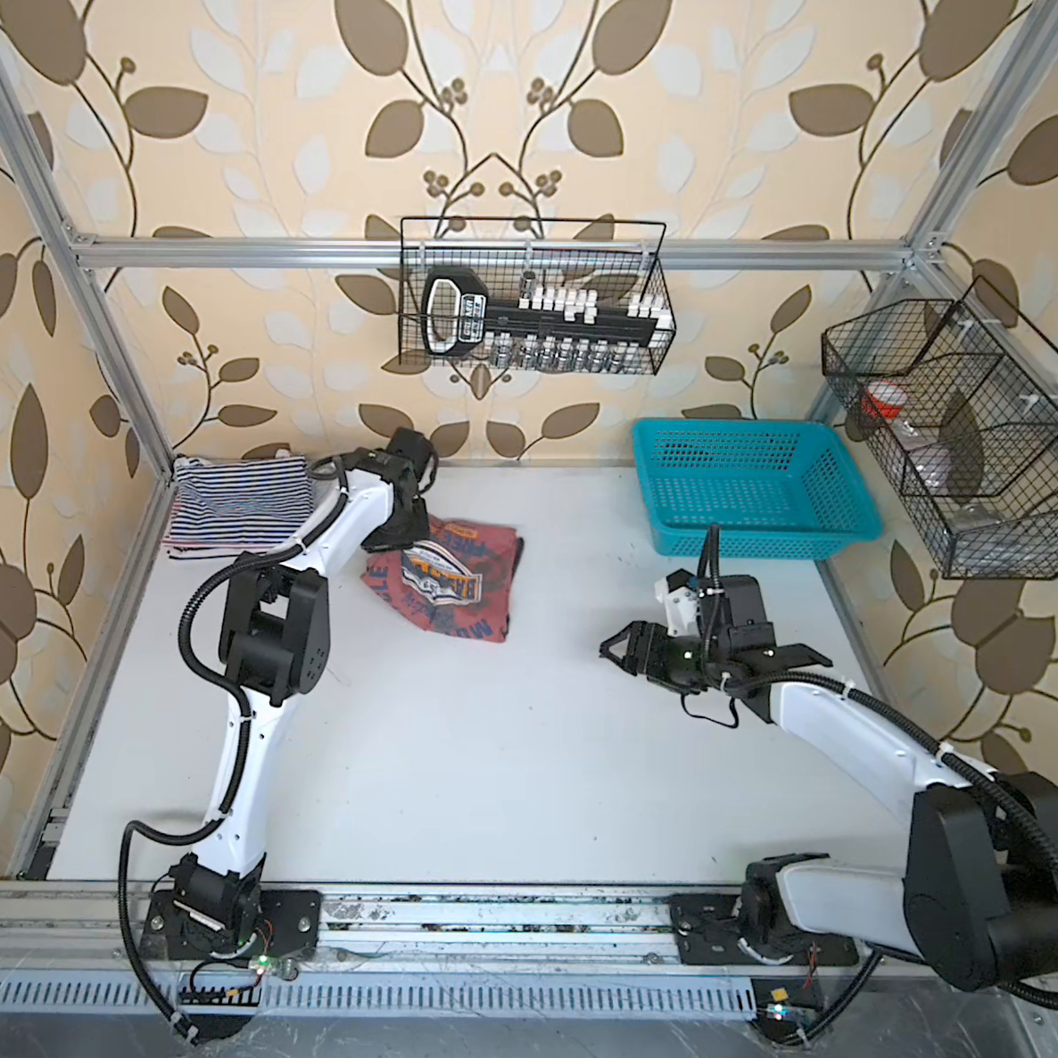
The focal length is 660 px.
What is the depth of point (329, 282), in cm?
98.1
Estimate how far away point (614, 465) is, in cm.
124.3
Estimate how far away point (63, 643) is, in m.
0.964
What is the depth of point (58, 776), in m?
0.916
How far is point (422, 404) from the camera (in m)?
1.163
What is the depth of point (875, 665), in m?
1.021
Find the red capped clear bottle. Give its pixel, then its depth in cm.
(921, 455), 71.6 cm
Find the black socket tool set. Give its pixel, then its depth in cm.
(532, 327), 86.0 cm
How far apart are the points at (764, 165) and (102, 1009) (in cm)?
127.8
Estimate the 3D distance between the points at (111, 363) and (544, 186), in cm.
72.0
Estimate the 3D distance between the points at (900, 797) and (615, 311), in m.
0.597
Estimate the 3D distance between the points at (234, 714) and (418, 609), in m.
0.377
